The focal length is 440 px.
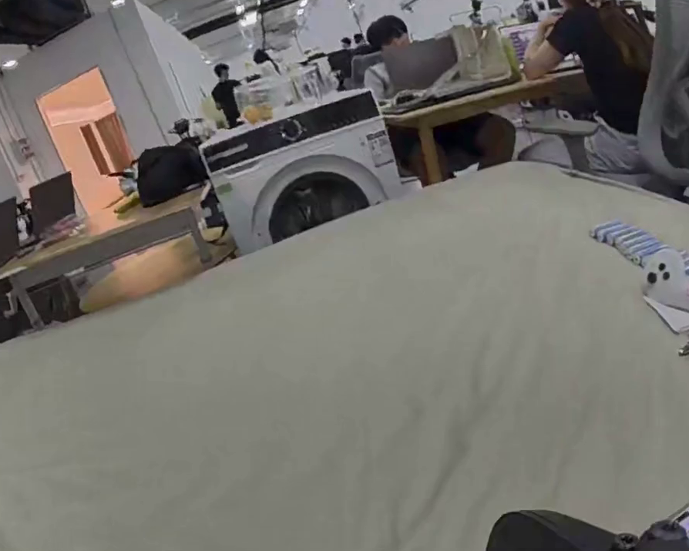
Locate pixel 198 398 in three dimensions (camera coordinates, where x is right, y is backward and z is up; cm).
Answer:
(-19.6, -56.0, -17.0)

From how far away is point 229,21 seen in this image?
6.972 meters

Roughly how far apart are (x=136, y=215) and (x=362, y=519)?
1.146 metres

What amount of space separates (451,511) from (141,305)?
2.923 ft

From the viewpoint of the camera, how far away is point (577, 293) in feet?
1.822

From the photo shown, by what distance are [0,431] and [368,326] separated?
66.2 cm

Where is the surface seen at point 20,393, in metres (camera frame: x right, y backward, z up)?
(-0.644, -0.691, -0.239)

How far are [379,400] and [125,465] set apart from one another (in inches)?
12.57

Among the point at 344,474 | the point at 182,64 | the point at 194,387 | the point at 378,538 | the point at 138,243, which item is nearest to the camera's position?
the point at 378,538

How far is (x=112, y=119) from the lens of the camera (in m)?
5.653

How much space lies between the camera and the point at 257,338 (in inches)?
26.69

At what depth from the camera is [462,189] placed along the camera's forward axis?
1095 millimetres

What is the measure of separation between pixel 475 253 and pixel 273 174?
80.4 centimetres

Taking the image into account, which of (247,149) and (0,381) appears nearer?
(0,381)

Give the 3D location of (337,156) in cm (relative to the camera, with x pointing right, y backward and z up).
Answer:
(-1.4, -137.2, 37.6)

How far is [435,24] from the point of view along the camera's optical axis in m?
7.215

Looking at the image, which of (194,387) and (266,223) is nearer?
(194,387)

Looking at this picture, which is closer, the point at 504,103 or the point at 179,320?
the point at 179,320

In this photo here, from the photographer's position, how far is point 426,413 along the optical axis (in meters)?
0.440

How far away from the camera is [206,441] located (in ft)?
1.552

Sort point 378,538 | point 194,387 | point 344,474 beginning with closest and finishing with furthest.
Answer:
point 378,538 → point 344,474 → point 194,387

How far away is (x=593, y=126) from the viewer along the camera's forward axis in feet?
3.706

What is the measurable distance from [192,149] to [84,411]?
0.939m
